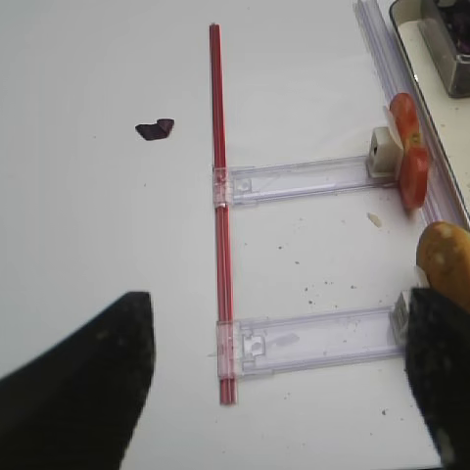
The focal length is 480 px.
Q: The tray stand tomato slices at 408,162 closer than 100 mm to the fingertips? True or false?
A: false
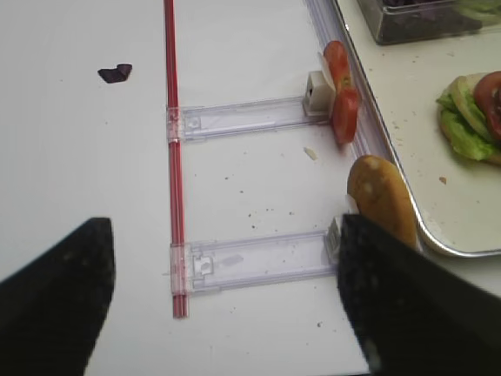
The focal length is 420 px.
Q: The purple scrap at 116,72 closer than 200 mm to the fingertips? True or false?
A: false
